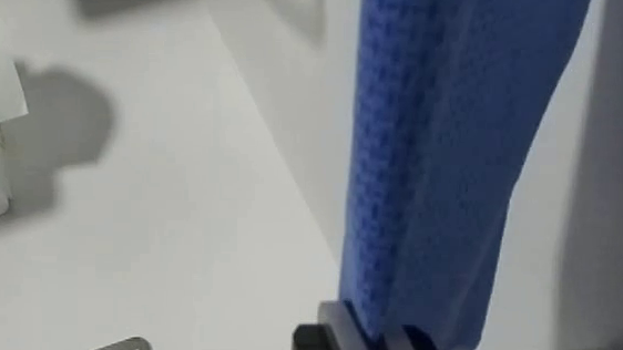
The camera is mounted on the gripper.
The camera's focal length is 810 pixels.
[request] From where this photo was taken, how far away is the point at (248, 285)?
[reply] The point at (248, 285) sits about 24.5 inches away.
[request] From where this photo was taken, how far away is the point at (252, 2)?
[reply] The point at (252, 2) sits about 26.0 inches away.
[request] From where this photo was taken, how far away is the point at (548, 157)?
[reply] The point at (548, 157) sits about 11.9 inches away.
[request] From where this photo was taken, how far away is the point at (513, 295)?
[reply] The point at (513, 295) sits about 14.2 inches away.
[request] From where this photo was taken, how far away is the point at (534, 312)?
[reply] The point at (534, 312) sits about 13.7 inches away.
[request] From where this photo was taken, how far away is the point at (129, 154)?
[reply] The point at (129, 154) sits about 28.9 inches away.
